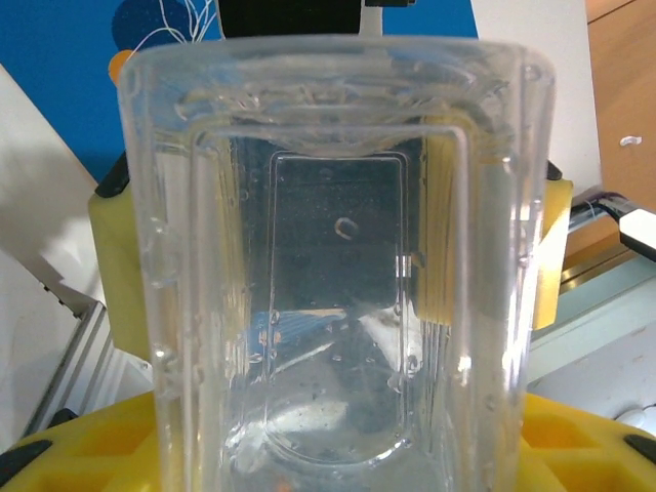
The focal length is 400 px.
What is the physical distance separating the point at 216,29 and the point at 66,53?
192 millimetres

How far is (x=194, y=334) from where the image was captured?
0.218 feet

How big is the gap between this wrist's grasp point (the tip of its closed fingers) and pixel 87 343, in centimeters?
62.8

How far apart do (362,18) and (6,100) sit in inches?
23.43

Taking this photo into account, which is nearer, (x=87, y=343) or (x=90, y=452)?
(x=90, y=452)

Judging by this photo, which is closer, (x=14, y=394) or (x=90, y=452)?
(x=90, y=452)

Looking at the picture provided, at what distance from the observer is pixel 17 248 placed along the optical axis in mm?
567

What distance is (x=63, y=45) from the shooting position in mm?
504

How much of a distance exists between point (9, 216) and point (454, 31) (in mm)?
717

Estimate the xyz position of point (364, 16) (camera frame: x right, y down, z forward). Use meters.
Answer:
(0.011, -0.068, 0.120)

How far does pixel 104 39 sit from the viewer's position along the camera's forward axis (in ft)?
1.68

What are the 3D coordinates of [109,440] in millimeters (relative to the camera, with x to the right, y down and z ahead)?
(-38, 34, 70)

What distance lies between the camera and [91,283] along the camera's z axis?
65.7 centimetres

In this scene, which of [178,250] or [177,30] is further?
[177,30]

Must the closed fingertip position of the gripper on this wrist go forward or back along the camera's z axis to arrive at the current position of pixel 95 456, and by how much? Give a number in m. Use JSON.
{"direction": "back", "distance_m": 0.033}

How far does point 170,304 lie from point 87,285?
70.1cm

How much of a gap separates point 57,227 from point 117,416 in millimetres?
651

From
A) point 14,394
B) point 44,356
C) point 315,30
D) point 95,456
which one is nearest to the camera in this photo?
point 95,456

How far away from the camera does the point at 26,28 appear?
0.49m

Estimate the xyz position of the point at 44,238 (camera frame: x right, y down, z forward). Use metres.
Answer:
(-0.432, -0.011, 0.606)

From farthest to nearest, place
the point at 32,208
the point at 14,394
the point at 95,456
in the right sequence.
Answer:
the point at 32,208 → the point at 14,394 → the point at 95,456

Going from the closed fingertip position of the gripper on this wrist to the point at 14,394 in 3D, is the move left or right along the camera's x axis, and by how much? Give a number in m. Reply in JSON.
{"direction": "left", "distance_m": 0.353}

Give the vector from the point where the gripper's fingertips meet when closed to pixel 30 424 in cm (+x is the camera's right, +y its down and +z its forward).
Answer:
(-33.8, 16.7, 35.7)

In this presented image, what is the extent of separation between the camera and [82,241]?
0.62 meters

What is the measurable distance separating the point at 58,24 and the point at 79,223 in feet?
0.89

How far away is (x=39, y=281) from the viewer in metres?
0.57

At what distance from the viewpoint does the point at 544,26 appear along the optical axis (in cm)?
64.5
